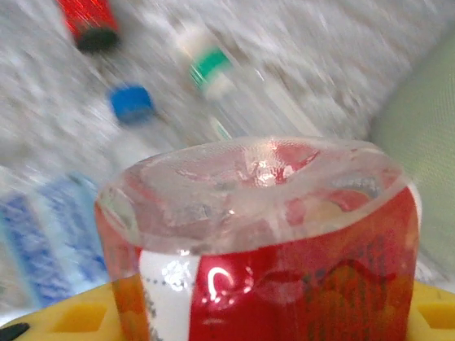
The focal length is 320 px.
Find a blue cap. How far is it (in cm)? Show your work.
Pixel: (133, 107)
Opposite edges: (112, 109), (150, 98)
Size in the image = sqrt((150 - 112)^2 + (109 - 98)^2) = 40 px
Actual size: about 2.9 cm
Depth = focal length * actual size / size in the image = 320 * 2.9 / 40 = 23.2 cm
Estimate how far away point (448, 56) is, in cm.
18.7
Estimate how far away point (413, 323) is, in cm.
6.3
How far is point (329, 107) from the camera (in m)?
0.301
